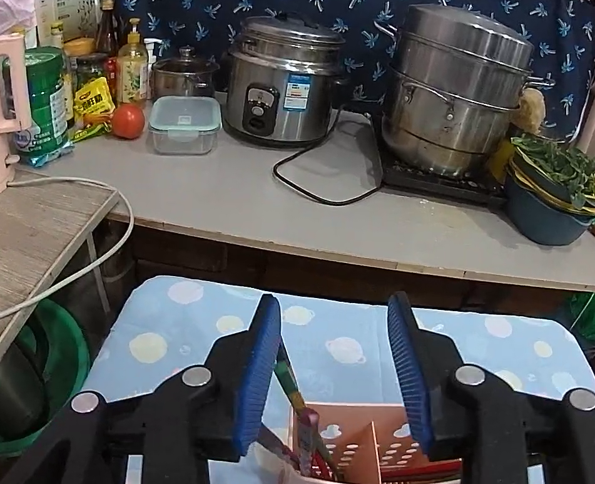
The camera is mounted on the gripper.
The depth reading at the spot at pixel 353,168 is 796 mm.
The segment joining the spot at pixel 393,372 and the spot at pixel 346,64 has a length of 833 mm.
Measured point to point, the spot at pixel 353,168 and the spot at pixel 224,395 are 755 mm apart.
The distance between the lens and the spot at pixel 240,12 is 897 mm.
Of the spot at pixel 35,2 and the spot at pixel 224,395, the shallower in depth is the spot at pixel 224,395.
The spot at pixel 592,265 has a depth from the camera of 630 mm.
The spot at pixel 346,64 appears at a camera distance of 970 mm.
